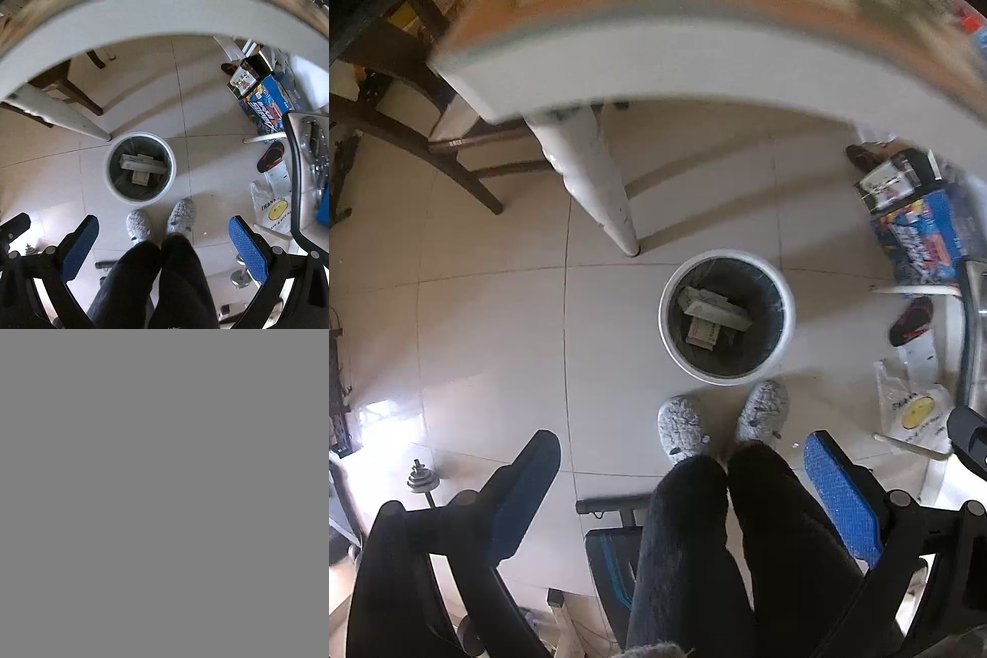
> Compare the depth of the white round trash bin located at column 785, row 325 and the spot at column 911, row 348; which is closer to the camera?
The white round trash bin located at column 785, row 325
> Find the distance between the spot at column 894, row 442 and the camera.
Approx. 68.5cm
> what is distance of the spot at column 821, row 190 to the camera
Approx. 80.1cm
> How much farther off is the spot at column 805, row 257 than the spot at column 924, row 184?
Approx. 30.2cm
> Straight-line distance, the spot at column 773, row 288 to the white round trash bin located at column 785, row 325?
Approx. 7.6cm
> The spot at column 773, row 288 is how far from the camera?
Approx. 55.6cm
